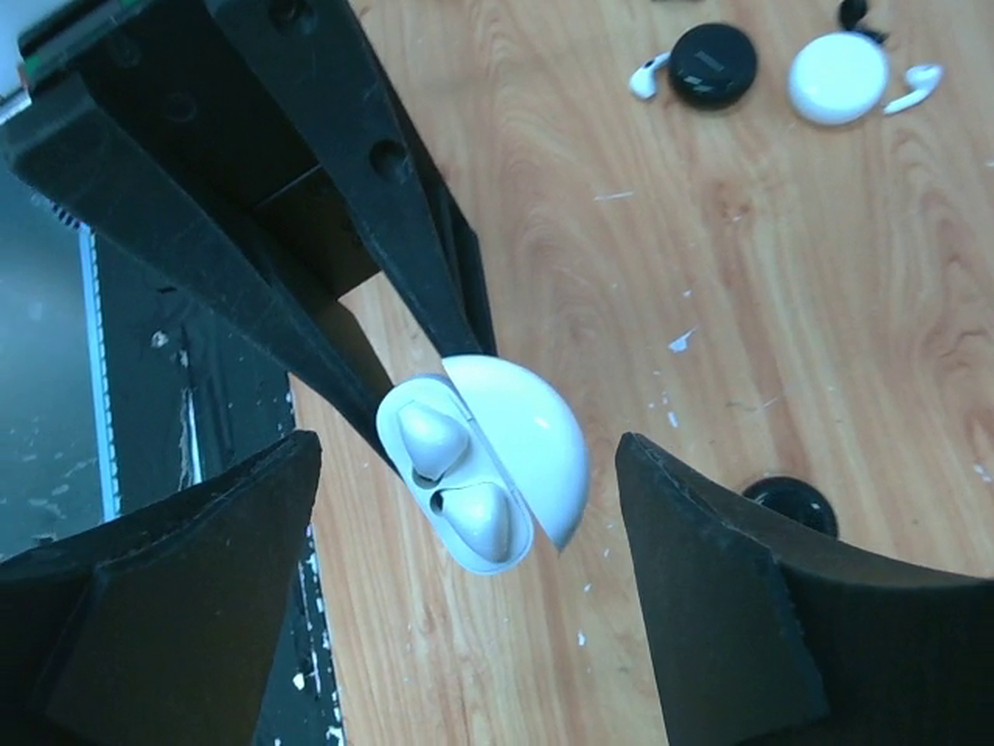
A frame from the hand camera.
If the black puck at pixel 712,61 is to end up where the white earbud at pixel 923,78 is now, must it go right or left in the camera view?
right
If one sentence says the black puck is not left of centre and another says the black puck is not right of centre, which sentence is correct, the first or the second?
the first
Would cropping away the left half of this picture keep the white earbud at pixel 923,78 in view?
yes
